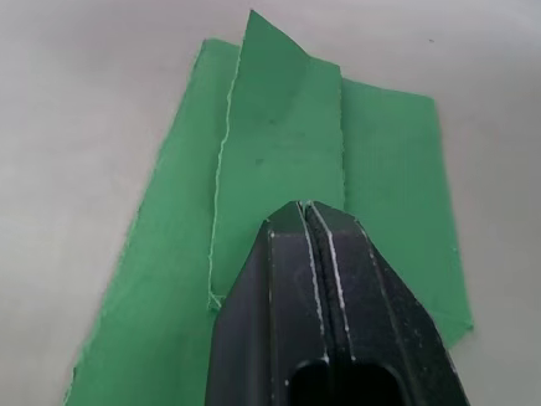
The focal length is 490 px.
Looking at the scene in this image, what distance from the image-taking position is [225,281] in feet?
0.310

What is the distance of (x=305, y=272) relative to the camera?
6.7 centimetres

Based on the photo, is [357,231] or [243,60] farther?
[243,60]

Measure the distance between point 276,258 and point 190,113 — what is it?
7.2 centimetres

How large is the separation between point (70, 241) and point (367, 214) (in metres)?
0.067

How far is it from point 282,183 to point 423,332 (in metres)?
0.055

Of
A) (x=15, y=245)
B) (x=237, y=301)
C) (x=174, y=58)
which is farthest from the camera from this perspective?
(x=174, y=58)

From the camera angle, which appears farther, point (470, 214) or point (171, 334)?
point (470, 214)

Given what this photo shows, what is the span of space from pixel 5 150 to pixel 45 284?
0.042m

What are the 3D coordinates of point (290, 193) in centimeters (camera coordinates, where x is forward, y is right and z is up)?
(10.9, 0.5, 0.2)

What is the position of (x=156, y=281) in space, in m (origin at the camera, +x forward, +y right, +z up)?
(0.094, -0.022, -0.015)

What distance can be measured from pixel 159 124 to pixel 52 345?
6.2 centimetres

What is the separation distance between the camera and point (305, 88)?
13.2cm

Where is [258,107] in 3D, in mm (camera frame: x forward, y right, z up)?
(125, -3, 25)

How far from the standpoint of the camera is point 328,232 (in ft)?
0.242

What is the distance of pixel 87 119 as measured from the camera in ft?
0.428

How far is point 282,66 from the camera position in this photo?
135mm

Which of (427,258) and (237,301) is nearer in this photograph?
(237,301)

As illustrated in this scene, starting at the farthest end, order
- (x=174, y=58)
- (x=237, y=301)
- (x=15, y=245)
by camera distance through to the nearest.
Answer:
(x=174, y=58) → (x=15, y=245) → (x=237, y=301)

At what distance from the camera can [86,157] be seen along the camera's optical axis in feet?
0.402

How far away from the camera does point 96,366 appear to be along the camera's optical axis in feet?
0.283

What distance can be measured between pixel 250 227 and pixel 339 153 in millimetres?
33

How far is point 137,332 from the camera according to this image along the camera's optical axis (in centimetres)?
8.9
